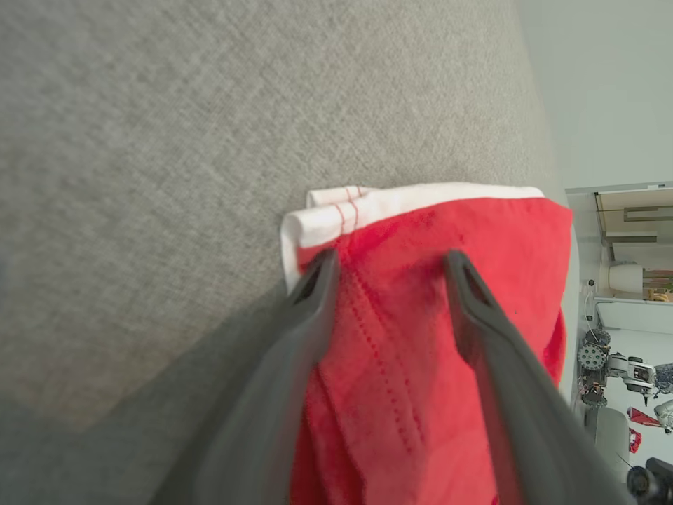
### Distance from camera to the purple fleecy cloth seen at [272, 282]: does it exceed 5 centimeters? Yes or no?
Can't see any purple fleecy cloth.

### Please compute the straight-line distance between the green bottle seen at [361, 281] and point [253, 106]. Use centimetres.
Green bottle not visible.

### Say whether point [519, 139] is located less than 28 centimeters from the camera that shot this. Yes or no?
Yes.

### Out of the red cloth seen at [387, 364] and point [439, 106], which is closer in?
red cloth seen at [387, 364]

